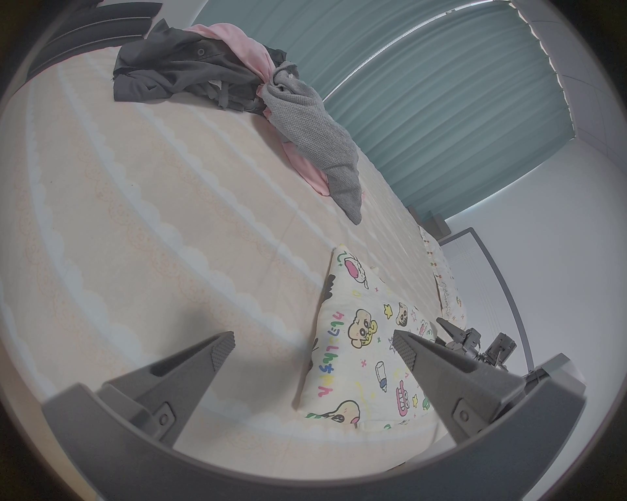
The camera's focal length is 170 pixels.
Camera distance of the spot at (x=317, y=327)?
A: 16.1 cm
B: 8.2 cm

A

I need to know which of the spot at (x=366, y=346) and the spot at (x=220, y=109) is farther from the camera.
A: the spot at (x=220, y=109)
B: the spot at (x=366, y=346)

A

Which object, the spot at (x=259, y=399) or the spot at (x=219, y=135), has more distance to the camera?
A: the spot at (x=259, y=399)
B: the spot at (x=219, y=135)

B

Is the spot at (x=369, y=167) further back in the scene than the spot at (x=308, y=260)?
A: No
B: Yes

B

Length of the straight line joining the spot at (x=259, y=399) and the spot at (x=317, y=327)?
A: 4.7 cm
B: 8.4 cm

B

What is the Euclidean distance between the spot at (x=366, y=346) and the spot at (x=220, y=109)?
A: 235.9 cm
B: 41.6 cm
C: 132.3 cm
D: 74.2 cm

B

